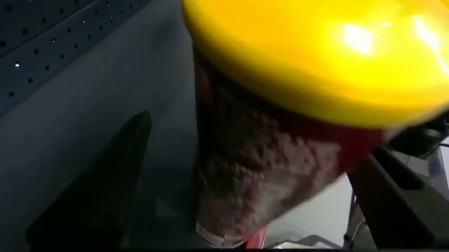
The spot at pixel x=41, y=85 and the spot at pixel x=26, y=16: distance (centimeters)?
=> About 8 centimeters apart.
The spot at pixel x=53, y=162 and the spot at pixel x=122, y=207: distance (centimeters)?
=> About 20 centimeters apart.
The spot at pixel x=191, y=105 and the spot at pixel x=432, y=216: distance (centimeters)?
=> About 25 centimeters apart.
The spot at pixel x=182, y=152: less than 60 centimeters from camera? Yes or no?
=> Yes
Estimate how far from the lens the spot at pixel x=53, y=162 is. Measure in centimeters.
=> It's about 23 centimeters away.
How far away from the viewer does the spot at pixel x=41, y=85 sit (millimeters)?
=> The spot at pixel x=41, y=85 sits about 283 millimeters away.
